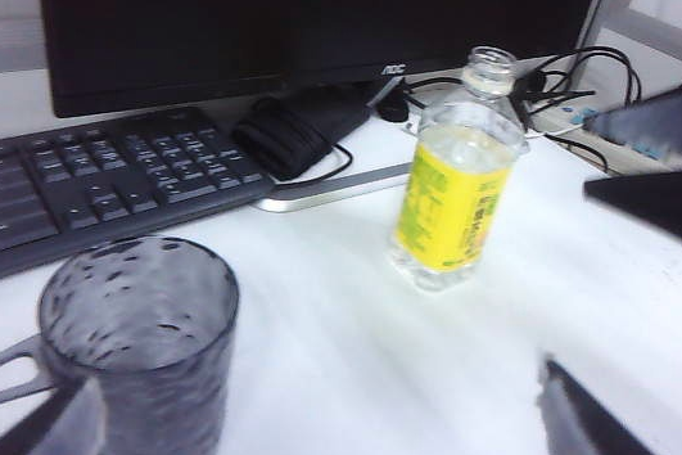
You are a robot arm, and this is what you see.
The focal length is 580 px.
If I crop a thin strip at a time from the right side, which of the cup or the bottle @ 472,133 stays in the picture longer?
the cup

Which side of the bottle @ 472,133, left or right in the camera view, faces away from the cup?
right

Pulling a blind down over this picture from the top, which disappears first: the bottle @ 472,133 or the cup?
the bottle

